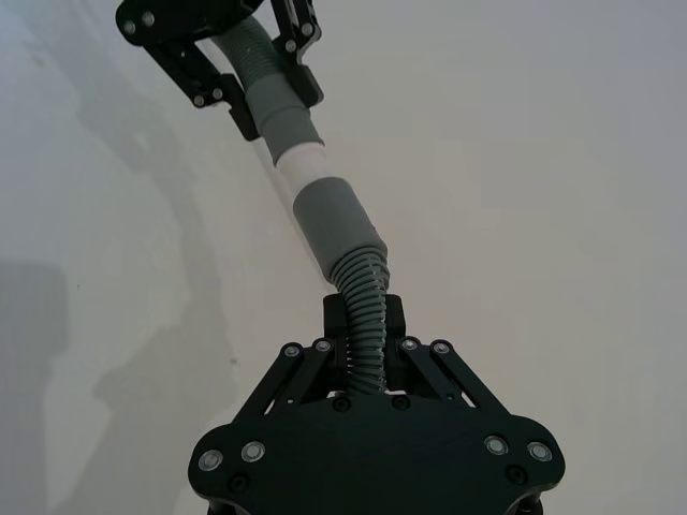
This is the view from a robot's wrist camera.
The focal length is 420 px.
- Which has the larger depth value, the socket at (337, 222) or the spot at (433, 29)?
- the spot at (433, 29)
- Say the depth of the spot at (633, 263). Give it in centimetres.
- 43.3 centimetres
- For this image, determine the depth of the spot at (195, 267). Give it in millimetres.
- 315 millimetres
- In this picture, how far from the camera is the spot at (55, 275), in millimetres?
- 238 millimetres
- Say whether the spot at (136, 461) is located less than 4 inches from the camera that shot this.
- no
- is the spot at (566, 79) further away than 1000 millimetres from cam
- no
